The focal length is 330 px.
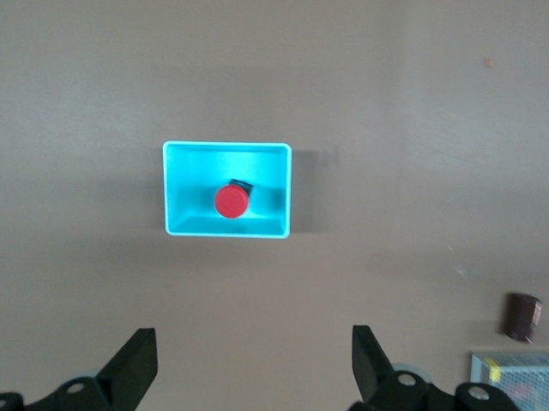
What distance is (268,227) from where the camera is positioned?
413 mm

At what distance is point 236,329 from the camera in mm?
482

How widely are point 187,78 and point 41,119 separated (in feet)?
0.672

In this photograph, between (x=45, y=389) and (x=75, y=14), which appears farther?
(x=45, y=389)

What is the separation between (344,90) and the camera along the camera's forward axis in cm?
42.6

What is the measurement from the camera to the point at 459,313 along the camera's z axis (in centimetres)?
47.1

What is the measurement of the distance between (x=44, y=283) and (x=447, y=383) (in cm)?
60.9

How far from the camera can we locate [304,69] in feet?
1.387

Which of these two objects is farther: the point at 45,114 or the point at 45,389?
the point at 45,389

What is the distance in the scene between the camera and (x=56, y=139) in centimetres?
44.4

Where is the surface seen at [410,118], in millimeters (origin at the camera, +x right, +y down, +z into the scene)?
(173, -118, 430)

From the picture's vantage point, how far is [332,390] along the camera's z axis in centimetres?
49.5

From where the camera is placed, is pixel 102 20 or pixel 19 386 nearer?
pixel 102 20

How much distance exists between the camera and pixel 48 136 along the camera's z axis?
0.443 meters

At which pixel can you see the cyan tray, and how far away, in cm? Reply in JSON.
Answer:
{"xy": [176, 184], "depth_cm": 40.1}

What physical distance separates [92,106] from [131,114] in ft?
0.175

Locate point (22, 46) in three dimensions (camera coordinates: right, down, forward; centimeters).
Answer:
(-32.7, -21.0, 42.5)

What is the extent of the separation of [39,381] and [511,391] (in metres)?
0.685
